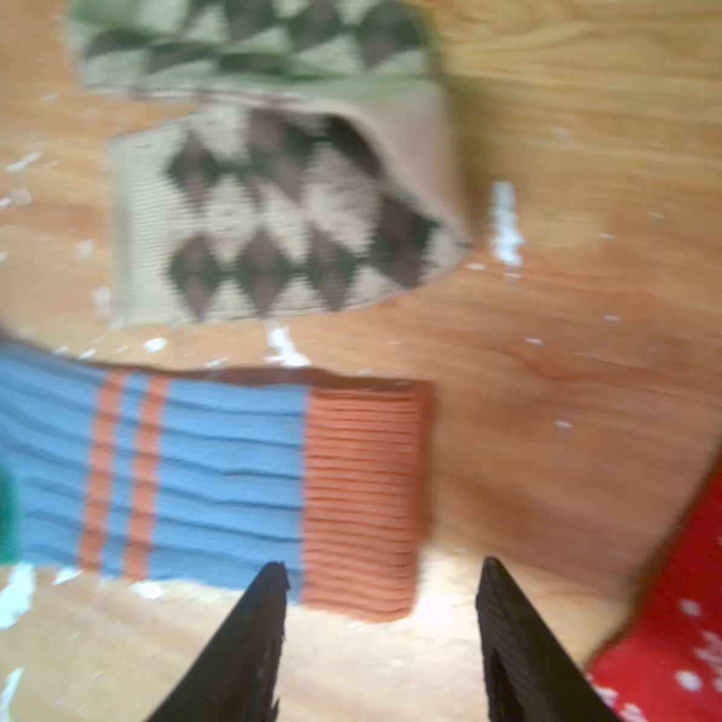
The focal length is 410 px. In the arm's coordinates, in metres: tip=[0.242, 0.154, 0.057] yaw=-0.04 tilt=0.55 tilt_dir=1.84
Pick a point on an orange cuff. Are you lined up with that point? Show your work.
Orange cuff: pixel (361, 500)
Spot straight below the gripper: (409, 520)
Error right in the image ≈ -0.017 m
Error up in the image ≈ 0.005 m
Image right, in the arm's axes = (cos(yaw), sin(yaw)) = (cos(-0.04), sin(-0.04)) = (0.999, -0.040)
Image up, in the arm's axes = (-sin(yaw), cos(yaw)) = (0.040, 0.999)
Move = error right × image right + error up × image up = -0.017 × (0.999, -0.040) + 0.005 × (0.040, 0.999) = (-0.017, 0.006) m
Goal = tip + move = (0.242, 0.154) + (-0.017, 0.006) = (0.225, 0.160) m
Length of the move = √((-0.017)² + 0.006²) = 0.018 m
Lined up (within 0.02 m)? 0.018 < 0.02, so yes
